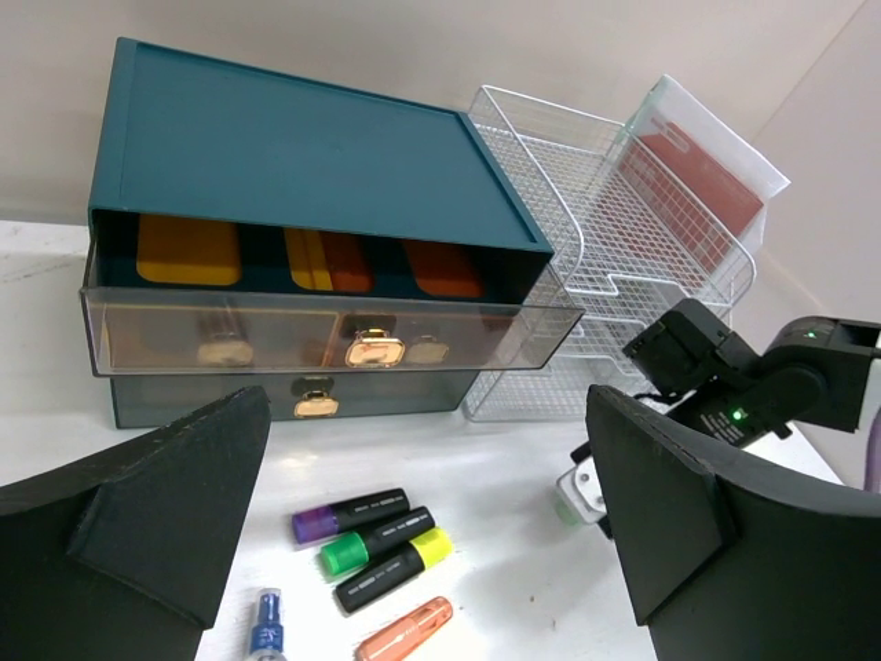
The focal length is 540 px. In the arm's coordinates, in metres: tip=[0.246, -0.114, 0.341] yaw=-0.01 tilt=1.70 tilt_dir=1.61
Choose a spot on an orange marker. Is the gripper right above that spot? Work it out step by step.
Orange marker: pixel (402, 636)
Going straight down, the gripper lands: below the picture
Offset right in the picture ≈ 0.088 m
Offset up in the picture ≈ 0.044 m
Picture right, in the arm's axes = (cos(yaw), sin(yaw)) = (cos(-0.01), sin(-0.01)) = (1.000, -0.010)
Picture up, in the arm's axes = (-sin(yaw), cos(yaw)) = (0.010, 1.000)
Move = offset right · picture right + offset up · picture up = 0.088 · (1.000, -0.010) + 0.044 · (0.010, 1.000) = (0.088, 0.043) m
Goal = tip + move = (0.246, -0.114) + (0.088, 0.043) = (0.334, -0.071) m
Length of the move = √(0.088² + 0.043²) = 0.098 m
Lined up (within 0.02 m)? 0.098 ≥ 0.02, so no
